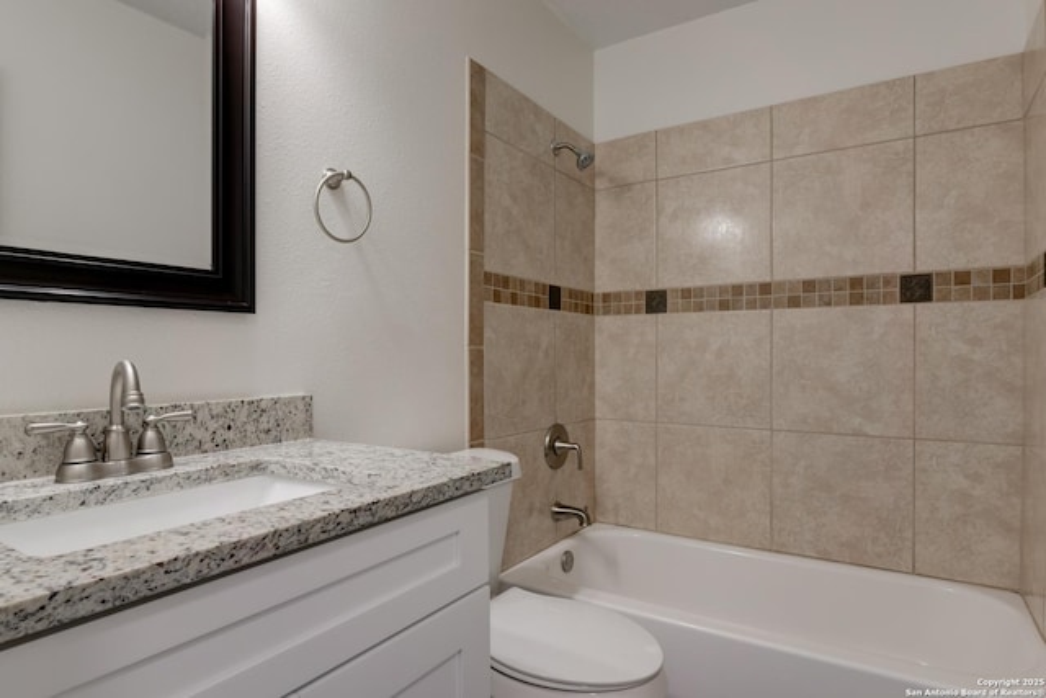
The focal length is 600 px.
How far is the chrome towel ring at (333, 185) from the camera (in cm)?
139.2
